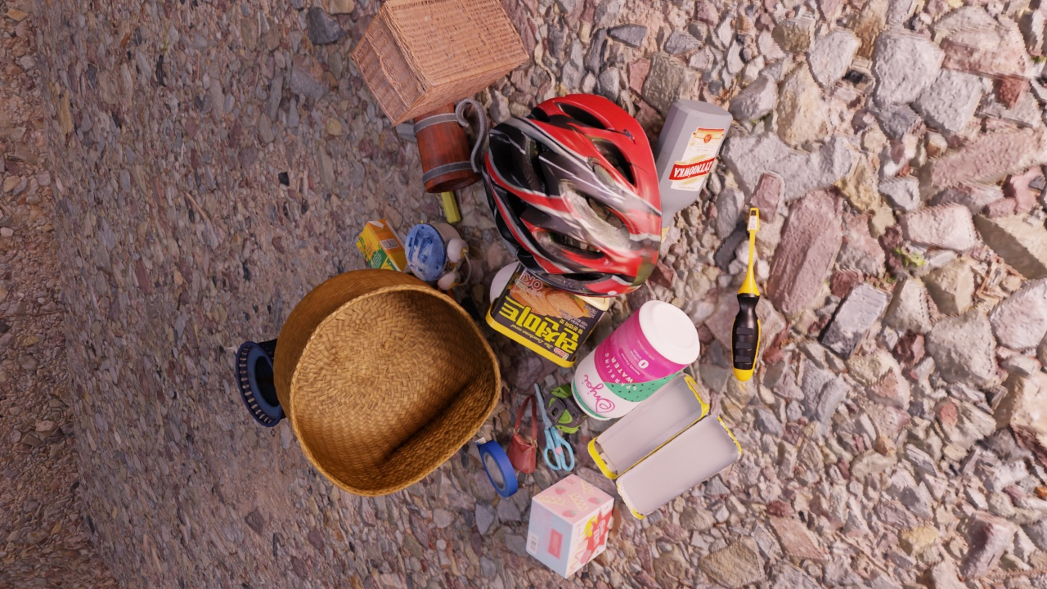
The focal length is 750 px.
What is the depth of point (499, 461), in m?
1.161
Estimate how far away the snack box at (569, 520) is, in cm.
105.7
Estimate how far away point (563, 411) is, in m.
1.040
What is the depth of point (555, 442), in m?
1.099
